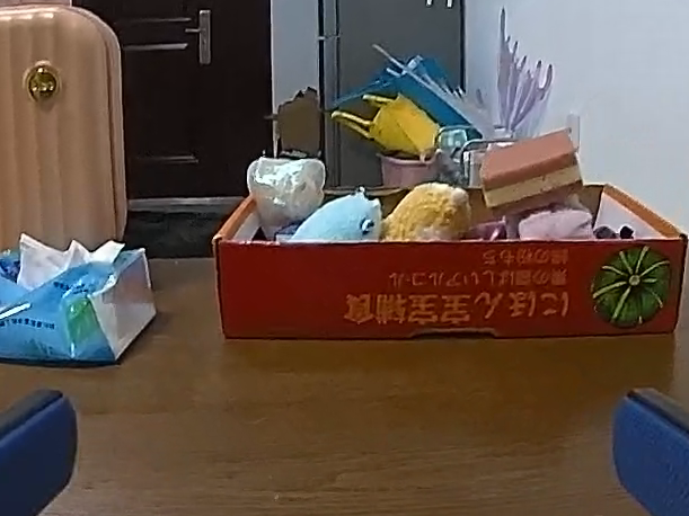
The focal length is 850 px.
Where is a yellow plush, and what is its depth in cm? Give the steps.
Location: (429, 213)
Endpoints: (392, 211), (470, 211)
Apparent span = 470 − 392 = 78 px
Actual span ≈ 5.9 cm
Depth = focal length × actual span / apparent span = 850 × 5.9 / 78 = 64.3 cm
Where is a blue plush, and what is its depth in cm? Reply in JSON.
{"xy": [342, 218], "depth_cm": 61.2}
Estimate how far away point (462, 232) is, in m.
0.637
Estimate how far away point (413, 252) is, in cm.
56.2
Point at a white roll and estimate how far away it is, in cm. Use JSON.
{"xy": [283, 186], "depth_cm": 68.9}
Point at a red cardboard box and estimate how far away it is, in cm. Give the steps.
Location: (447, 299)
Endpoints: (217, 268), (684, 258)
Apparent span = √((684 − 217)² + (268 − 258)²) = 467 px
Actual span ≈ 32.4 cm
Depth = focal length × actual span / apparent span = 850 × 32.4 / 467 = 59.0 cm
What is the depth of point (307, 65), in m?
4.959
